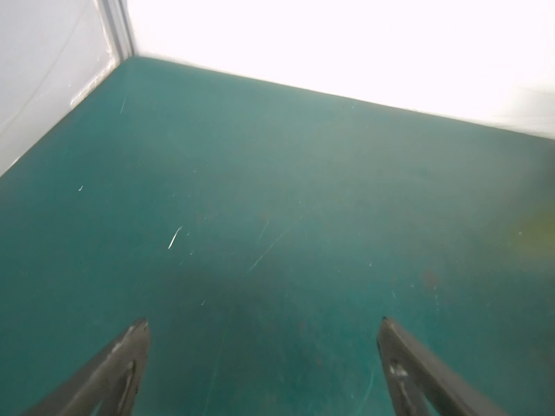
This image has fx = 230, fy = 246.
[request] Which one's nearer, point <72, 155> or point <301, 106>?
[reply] point <72, 155>
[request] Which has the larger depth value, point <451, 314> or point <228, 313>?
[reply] point <451, 314>
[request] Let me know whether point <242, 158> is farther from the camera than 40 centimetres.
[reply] no
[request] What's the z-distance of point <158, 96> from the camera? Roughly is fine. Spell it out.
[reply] thirty-one centimetres
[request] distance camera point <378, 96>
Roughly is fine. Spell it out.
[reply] thirty-nine centimetres
